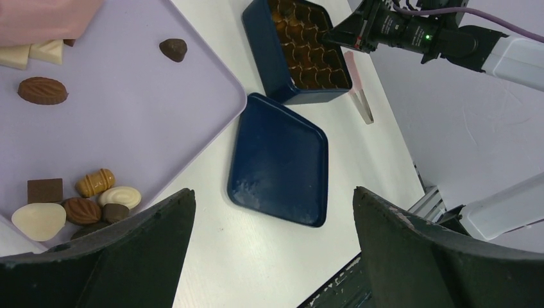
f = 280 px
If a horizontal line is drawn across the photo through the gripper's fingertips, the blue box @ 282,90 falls above it.
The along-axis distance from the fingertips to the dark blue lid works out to 16.5 centimetres.
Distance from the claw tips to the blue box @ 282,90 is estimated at 32.0 centimetres.
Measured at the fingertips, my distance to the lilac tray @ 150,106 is 25.1 centimetres.
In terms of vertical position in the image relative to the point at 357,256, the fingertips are further up.
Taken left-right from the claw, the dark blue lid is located 0.7 centimetres to the right.
